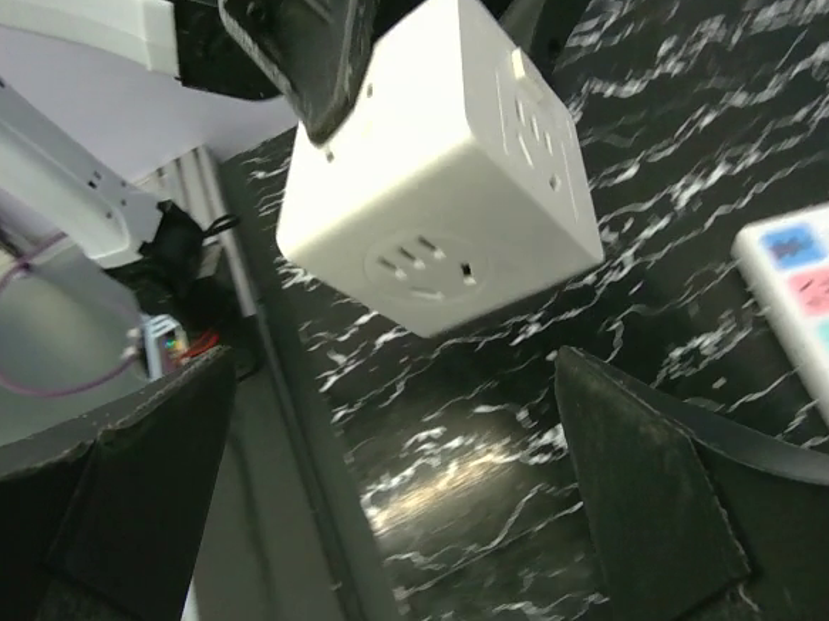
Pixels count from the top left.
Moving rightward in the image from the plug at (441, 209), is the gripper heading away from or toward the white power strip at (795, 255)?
toward

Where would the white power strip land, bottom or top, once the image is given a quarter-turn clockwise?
bottom

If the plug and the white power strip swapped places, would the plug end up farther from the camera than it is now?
yes

